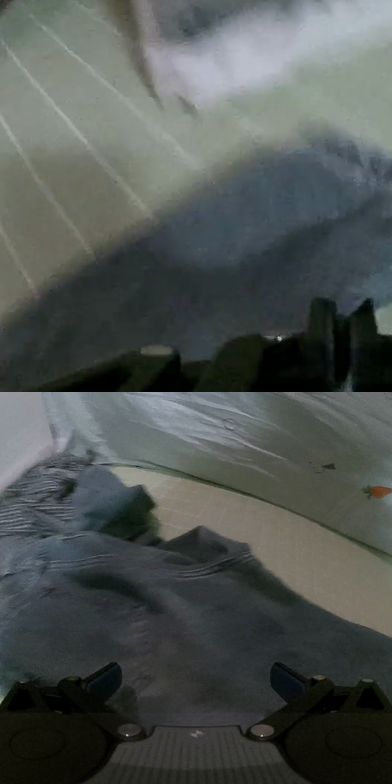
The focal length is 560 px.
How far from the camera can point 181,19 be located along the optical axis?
0.279 metres

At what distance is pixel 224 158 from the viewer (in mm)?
296

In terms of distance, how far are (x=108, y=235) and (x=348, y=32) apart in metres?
0.184

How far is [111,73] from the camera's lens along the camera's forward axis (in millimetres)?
382

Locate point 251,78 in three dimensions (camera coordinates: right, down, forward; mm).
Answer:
(31, -66, 310)

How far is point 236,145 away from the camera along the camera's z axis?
11.82 inches

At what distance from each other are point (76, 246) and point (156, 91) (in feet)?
0.371

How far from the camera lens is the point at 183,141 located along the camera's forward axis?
31.5 centimetres

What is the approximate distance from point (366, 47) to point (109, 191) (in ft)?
0.575

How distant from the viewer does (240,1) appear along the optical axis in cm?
28.5

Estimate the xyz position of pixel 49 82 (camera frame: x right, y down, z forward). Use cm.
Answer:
(-11.3, -8.2, 40.2)

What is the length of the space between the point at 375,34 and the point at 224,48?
99 millimetres

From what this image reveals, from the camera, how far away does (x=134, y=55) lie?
38.7 centimetres

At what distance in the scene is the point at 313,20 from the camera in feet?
1.009

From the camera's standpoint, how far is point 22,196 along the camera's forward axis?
330 mm

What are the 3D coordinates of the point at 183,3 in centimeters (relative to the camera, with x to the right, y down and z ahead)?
(-1.0, -9.6, 27.1)
